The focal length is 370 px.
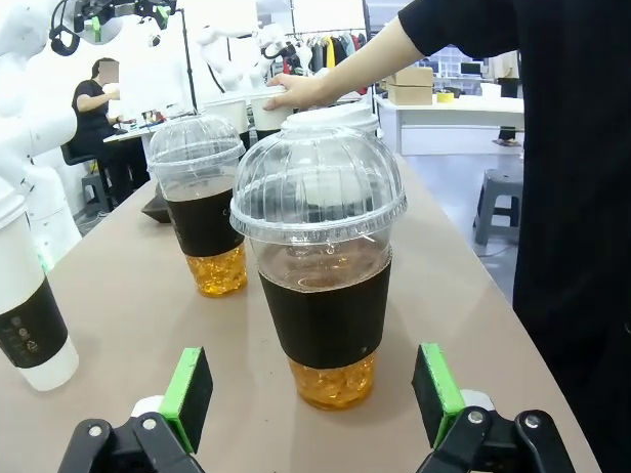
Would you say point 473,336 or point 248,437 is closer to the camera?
point 248,437

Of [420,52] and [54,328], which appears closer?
[54,328]

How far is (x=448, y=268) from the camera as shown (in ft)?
1.252

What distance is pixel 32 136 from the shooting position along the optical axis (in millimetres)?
607

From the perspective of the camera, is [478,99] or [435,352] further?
[478,99]

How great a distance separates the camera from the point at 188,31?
239.5 cm

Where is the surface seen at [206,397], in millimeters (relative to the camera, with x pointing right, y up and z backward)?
(-39, -58, -121)

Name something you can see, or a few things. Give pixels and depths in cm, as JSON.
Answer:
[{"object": "dome-lidded cup", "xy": [317, 271], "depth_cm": 17.1}]

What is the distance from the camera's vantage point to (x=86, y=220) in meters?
3.143

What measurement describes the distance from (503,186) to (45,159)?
377.2 cm

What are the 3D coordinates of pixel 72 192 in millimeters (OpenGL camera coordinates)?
(-2420, 453, -3127)

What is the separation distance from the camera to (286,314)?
0.630 ft

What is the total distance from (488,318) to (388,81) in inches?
64.43

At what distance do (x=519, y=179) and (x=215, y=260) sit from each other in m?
2.169

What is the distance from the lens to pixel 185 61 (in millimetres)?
2314

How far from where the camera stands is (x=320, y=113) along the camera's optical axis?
32.2 cm

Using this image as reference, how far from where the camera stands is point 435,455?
7.4cm

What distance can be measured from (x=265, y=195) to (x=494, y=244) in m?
2.299
